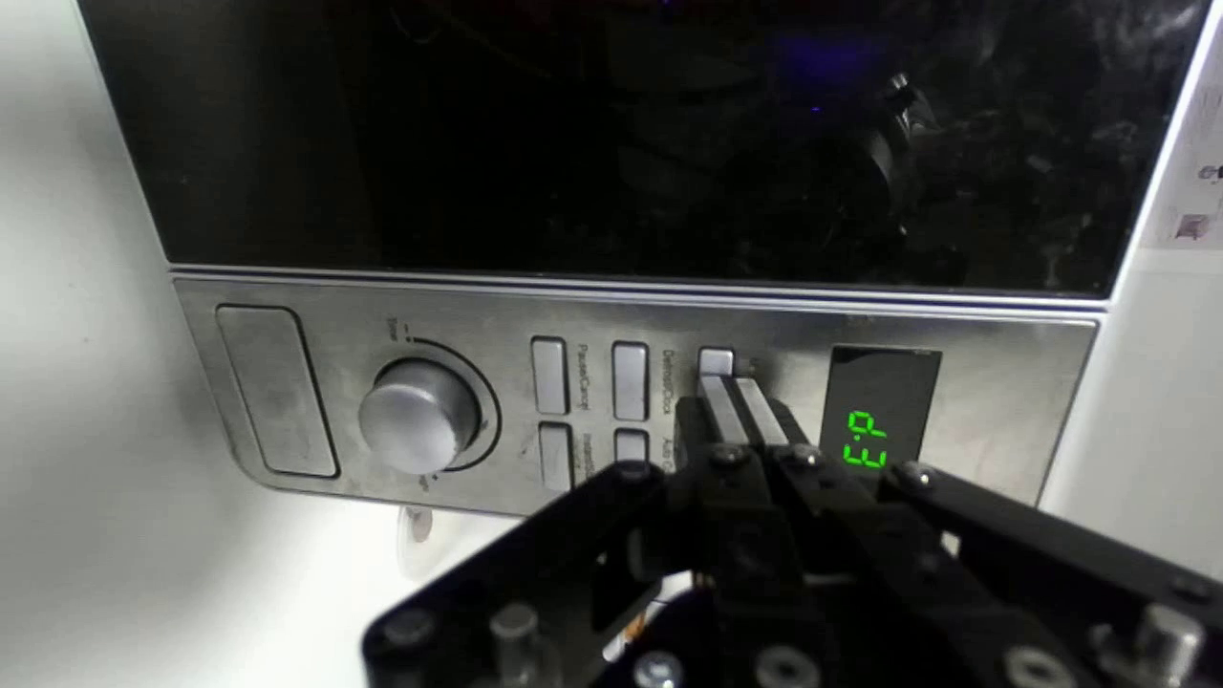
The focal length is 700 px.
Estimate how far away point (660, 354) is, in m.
0.18
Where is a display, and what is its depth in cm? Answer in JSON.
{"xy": [881, 388], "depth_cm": 16.6}
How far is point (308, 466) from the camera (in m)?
0.22
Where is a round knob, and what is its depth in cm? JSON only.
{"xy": [418, 418], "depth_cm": 18.8}
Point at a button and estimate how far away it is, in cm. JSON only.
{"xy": [716, 362], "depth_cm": 17.3}
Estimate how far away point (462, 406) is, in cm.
19.1
